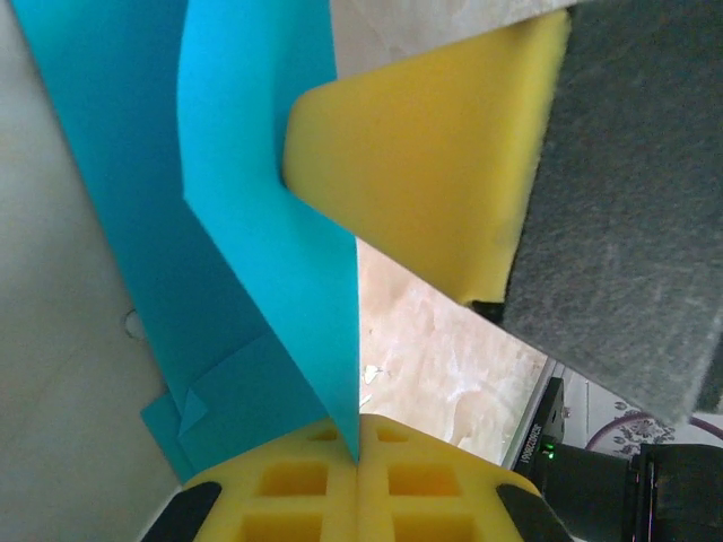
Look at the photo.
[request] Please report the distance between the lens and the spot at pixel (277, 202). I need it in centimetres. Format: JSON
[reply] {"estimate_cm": 6.8}
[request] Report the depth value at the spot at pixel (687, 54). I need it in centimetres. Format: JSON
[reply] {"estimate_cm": 4.6}
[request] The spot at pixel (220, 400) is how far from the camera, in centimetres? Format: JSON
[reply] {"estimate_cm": 9.1}
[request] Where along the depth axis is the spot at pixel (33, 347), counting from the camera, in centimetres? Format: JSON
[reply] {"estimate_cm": 6.7}
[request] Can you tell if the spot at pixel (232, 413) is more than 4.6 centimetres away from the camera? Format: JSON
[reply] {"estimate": true}
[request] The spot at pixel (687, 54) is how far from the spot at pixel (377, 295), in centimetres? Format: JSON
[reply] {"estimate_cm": 11.1}
